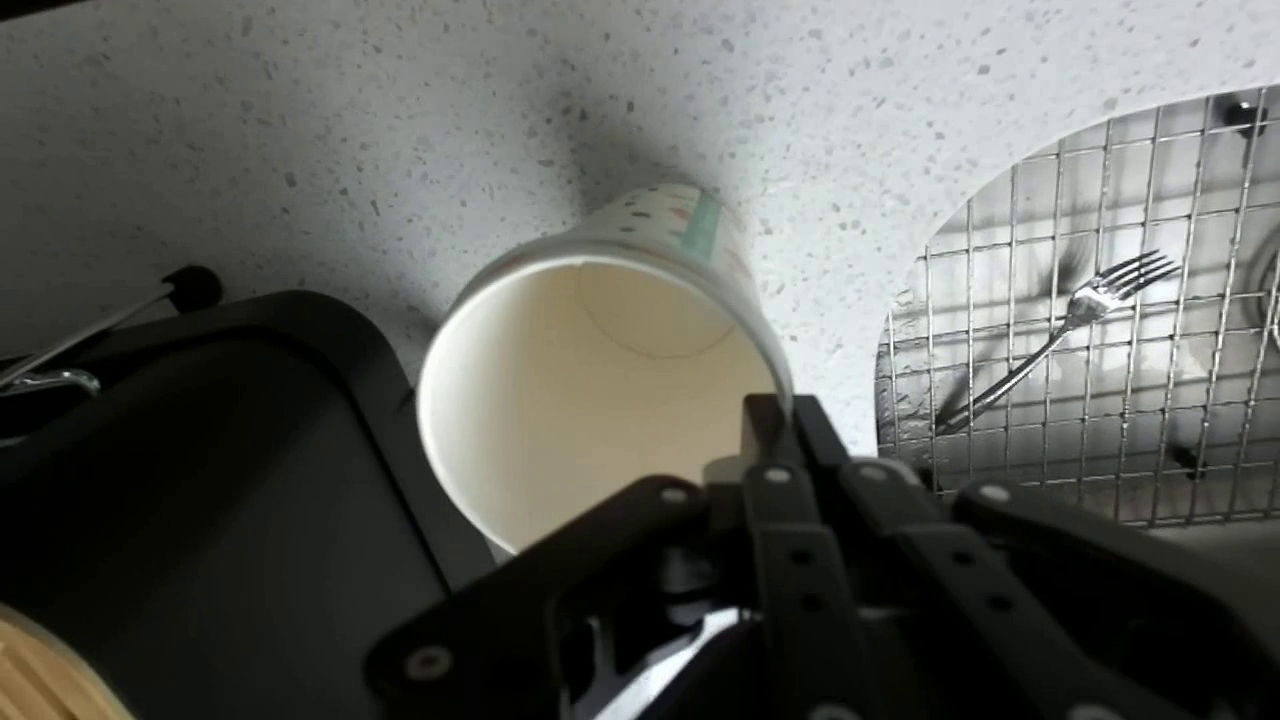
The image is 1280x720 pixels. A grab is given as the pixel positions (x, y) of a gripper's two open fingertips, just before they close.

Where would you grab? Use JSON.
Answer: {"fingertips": [[1033, 294], [1108, 329]]}

